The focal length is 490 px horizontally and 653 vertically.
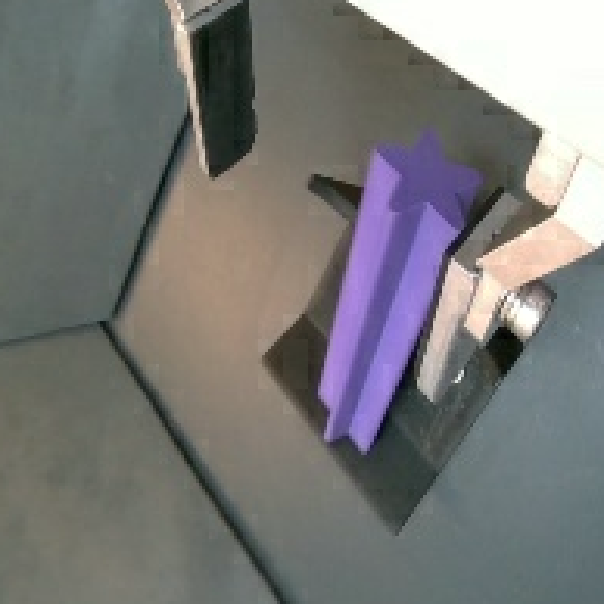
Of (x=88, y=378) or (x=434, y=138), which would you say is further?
(x=88, y=378)

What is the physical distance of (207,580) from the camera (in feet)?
1.206

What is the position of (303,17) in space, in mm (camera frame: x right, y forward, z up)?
(1, 337, 145)

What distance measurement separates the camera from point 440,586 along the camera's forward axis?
0.306 m

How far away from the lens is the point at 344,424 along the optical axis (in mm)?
289

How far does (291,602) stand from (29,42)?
368 mm

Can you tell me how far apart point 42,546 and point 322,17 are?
1.203ft

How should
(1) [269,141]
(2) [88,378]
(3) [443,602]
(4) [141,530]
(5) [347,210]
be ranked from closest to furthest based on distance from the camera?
1. (5) [347,210]
2. (3) [443,602]
3. (1) [269,141]
4. (4) [141,530]
5. (2) [88,378]

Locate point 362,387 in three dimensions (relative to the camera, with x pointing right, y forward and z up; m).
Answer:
(0.033, 0.266, -0.035)

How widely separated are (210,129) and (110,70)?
25.6cm

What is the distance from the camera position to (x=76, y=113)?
377 millimetres

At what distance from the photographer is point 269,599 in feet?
1.190

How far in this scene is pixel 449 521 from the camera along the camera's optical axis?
0.301 m

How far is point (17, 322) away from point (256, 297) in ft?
0.787

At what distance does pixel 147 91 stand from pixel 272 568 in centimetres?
29.4

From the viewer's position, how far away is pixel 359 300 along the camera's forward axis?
22.5 cm

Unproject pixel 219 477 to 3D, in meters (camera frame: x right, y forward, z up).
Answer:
(-0.069, 0.398, -0.110)

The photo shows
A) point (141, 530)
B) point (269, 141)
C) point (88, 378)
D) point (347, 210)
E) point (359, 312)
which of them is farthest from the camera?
point (88, 378)

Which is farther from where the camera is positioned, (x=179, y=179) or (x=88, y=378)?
(x=88, y=378)

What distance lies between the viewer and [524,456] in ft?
0.910

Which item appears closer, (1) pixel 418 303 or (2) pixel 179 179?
(1) pixel 418 303

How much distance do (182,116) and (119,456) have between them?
8.54 inches

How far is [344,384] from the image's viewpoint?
0.259 metres
